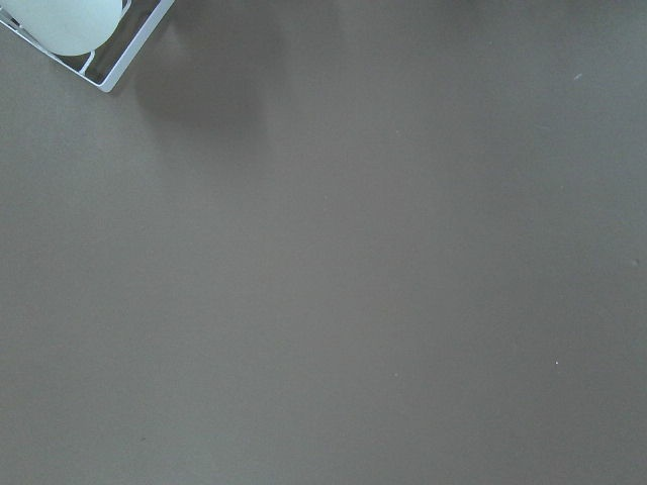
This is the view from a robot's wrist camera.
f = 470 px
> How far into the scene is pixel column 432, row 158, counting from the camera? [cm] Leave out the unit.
41
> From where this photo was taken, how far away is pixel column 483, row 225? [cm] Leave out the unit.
40
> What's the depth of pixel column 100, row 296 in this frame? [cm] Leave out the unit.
41
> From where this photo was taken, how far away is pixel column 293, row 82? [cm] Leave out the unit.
42
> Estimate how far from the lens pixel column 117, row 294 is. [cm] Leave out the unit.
41
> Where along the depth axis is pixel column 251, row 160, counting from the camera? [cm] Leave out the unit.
42
